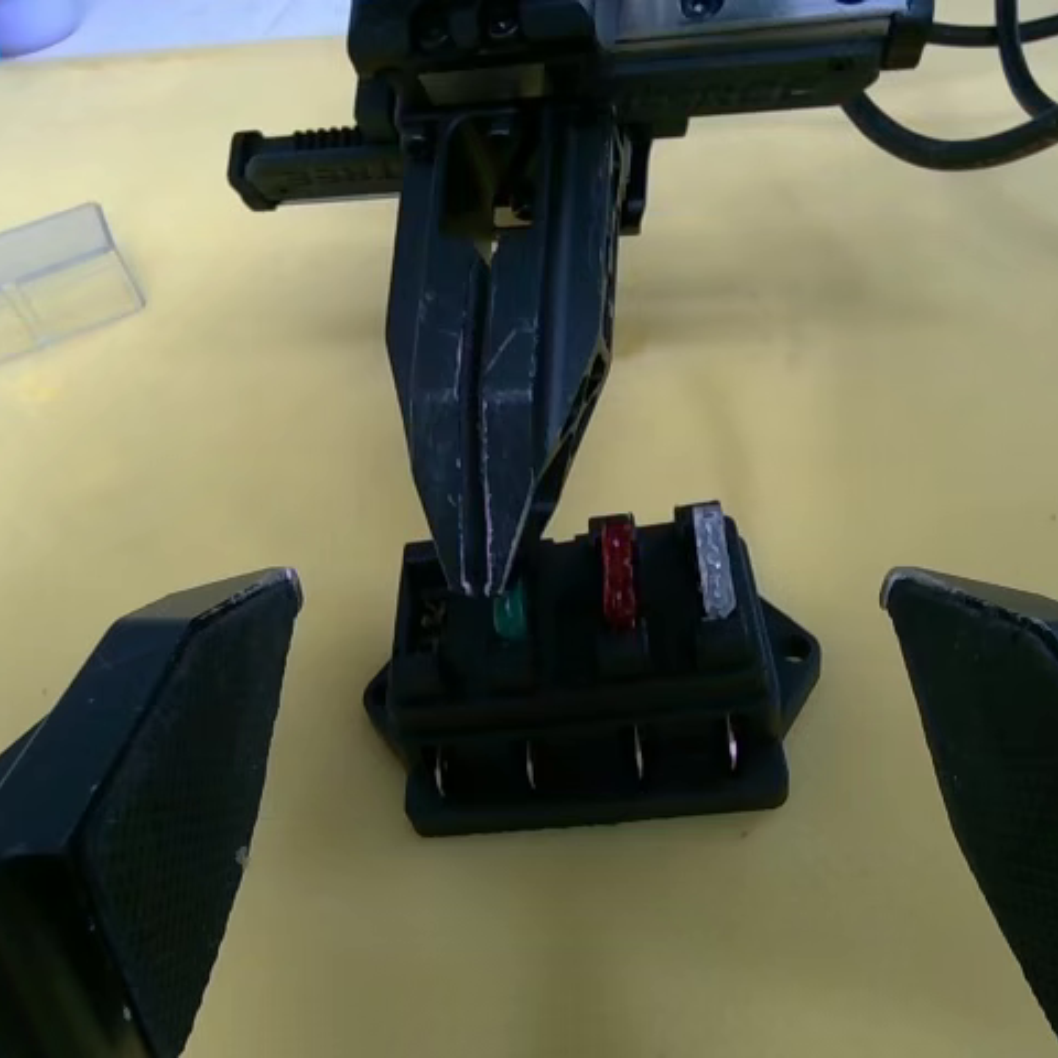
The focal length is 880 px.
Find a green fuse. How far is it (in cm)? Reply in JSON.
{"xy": [510, 616], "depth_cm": 13.9}
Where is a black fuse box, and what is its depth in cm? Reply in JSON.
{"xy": [585, 706], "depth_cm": 13.6}
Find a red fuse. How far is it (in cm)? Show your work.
Pixel: (618, 569)
Edges: (616, 521), (620, 627)
Apparent size = sqrt((620 - 616)**2 + (627 - 521)**2) = 106 px
Actual size ~ 1.7 cm
Distance = focal length * actual size / apparent size = 880 * 1.7 / 106 = 14.1 cm
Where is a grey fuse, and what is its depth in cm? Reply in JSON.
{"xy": [708, 565], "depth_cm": 13.8}
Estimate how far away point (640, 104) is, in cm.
13.5
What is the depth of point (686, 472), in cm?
19.7
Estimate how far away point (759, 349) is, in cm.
21.9
